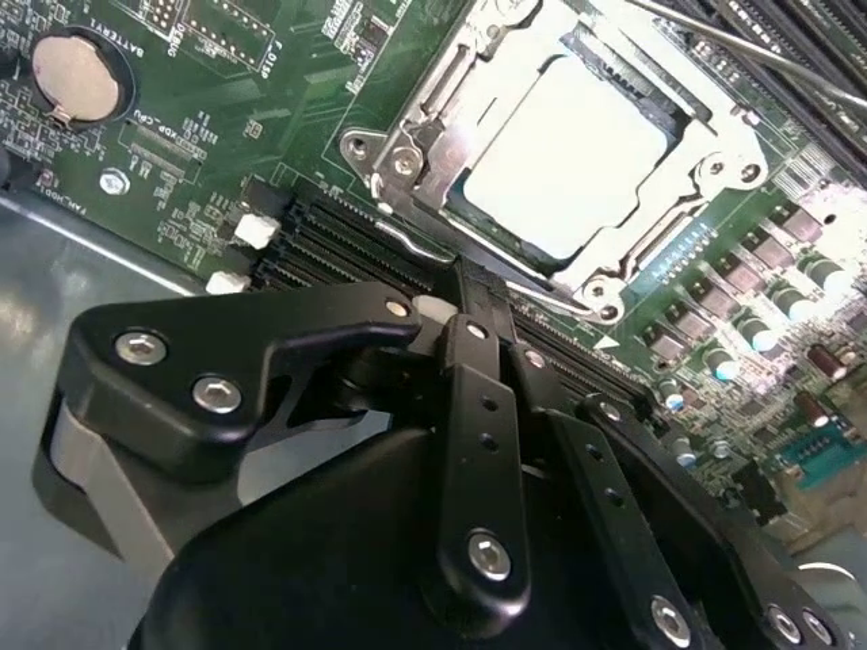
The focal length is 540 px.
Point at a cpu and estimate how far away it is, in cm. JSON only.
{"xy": [564, 161], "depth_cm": 14.2}
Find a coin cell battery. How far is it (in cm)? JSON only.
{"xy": [83, 75], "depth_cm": 13.1}
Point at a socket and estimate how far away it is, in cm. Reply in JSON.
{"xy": [405, 150], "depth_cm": 14.2}
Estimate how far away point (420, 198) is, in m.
0.15
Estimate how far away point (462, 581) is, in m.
0.06
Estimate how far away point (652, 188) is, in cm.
14.7
